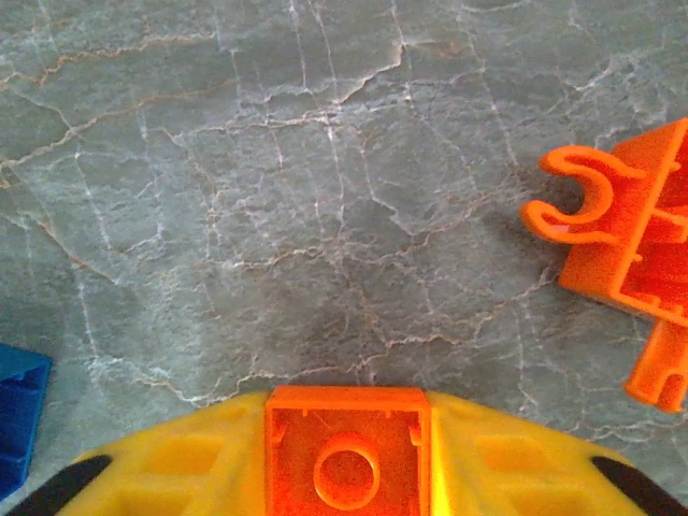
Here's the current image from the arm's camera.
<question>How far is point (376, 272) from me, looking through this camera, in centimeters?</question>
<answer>9.3</answer>
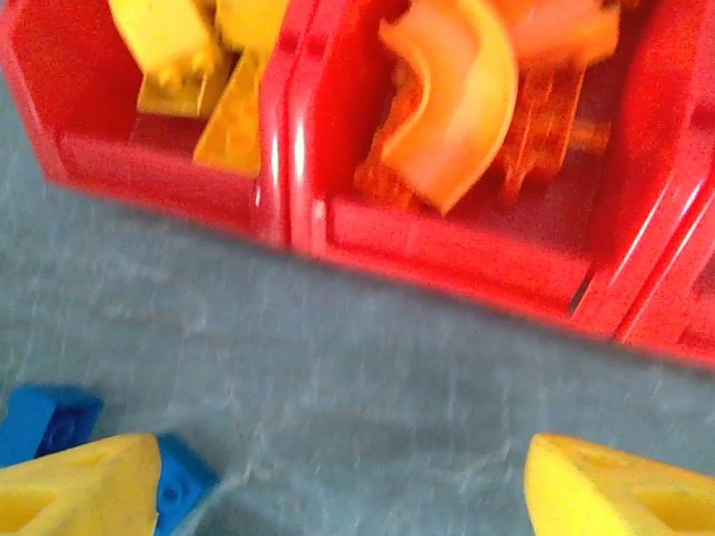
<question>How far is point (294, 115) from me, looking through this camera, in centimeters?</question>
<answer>16.1</answer>
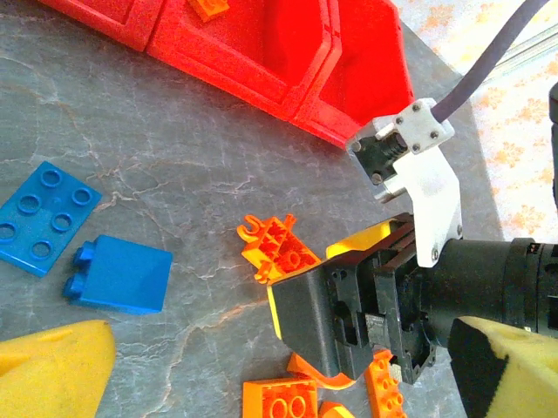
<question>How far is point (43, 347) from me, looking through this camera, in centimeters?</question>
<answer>7.5</answer>
